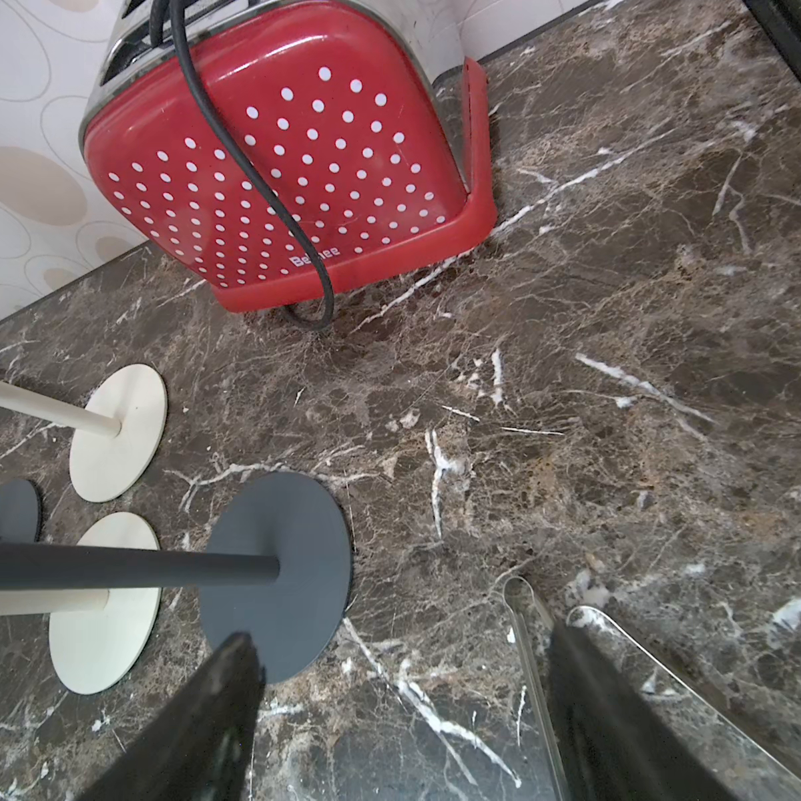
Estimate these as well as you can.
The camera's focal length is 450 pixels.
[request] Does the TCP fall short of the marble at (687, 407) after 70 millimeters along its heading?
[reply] yep
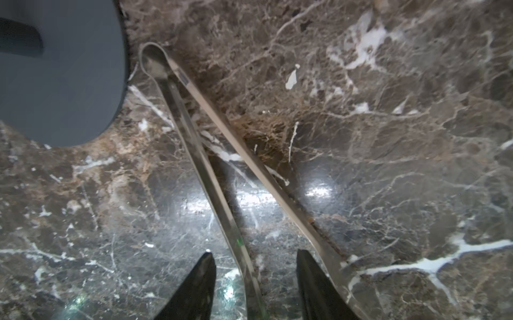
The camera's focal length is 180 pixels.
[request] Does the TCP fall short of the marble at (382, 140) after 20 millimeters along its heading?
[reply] yep
